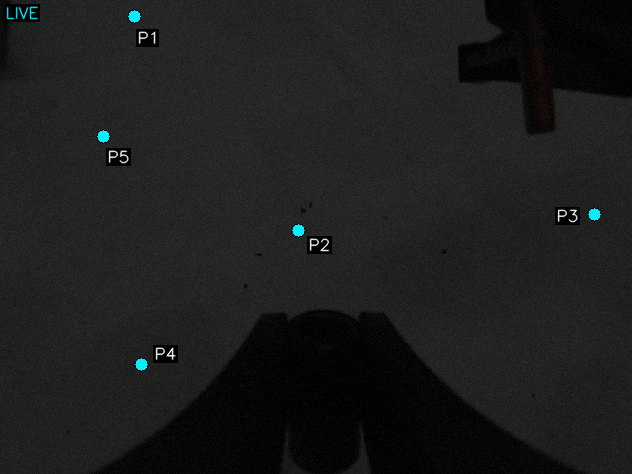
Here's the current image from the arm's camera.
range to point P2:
0.267 metres
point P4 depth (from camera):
0.188 metres
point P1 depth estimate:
0.311 metres
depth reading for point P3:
0.441 metres
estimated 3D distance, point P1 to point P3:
0.406 metres
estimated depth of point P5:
0.245 metres
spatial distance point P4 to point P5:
0.118 metres
